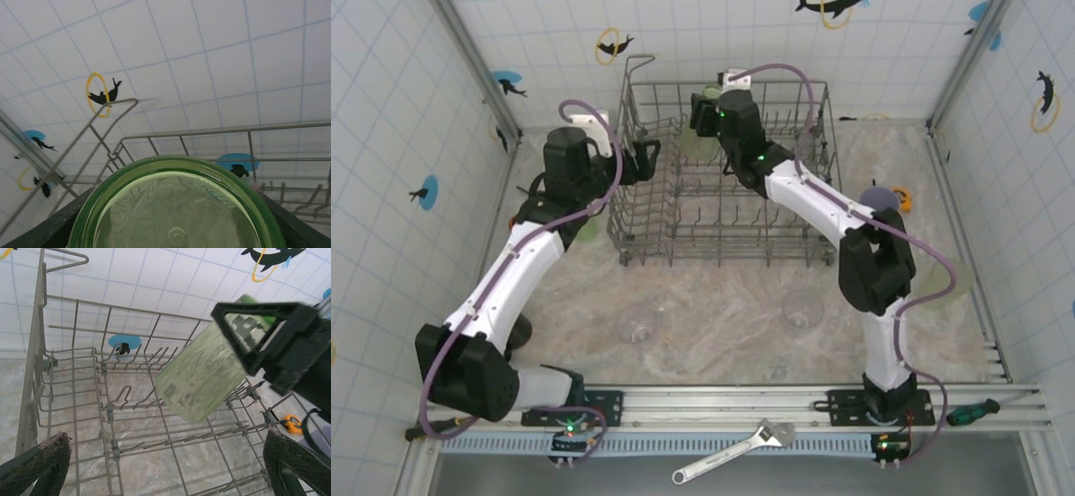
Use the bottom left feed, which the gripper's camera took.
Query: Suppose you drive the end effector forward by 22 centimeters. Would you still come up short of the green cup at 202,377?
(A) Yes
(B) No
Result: (B)
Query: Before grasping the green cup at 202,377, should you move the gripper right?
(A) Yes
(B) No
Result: (A)
